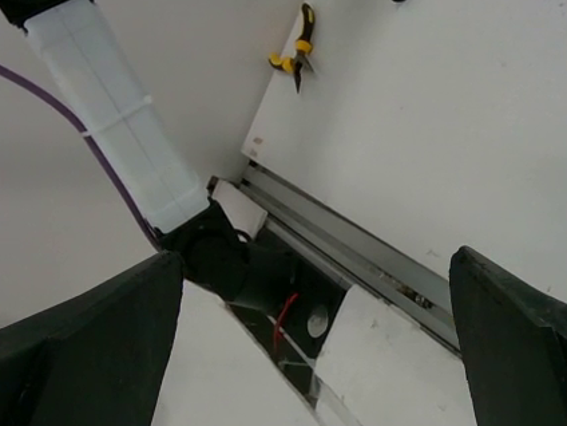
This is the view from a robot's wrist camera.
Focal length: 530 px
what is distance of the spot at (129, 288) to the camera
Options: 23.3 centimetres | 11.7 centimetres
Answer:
11.7 centimetres
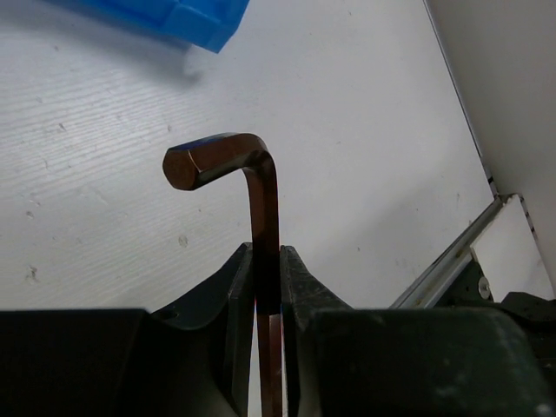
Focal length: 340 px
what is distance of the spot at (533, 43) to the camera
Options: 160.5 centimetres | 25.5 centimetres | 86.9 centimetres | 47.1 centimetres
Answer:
47.1 centimetres
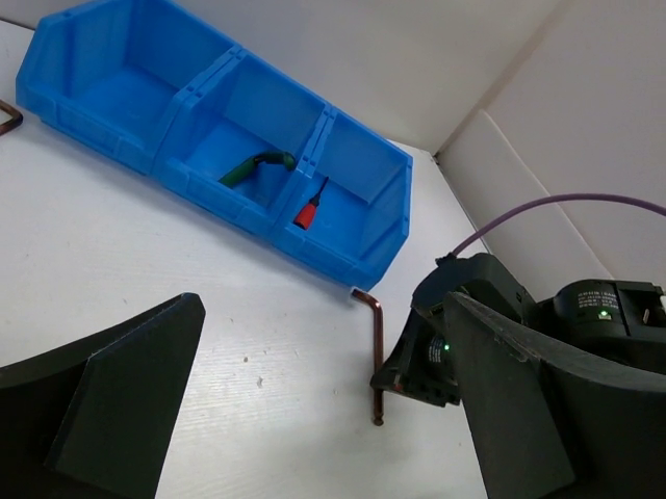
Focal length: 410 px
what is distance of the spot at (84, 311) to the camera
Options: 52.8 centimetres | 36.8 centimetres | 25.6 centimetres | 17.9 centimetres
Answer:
36.8 centimetres
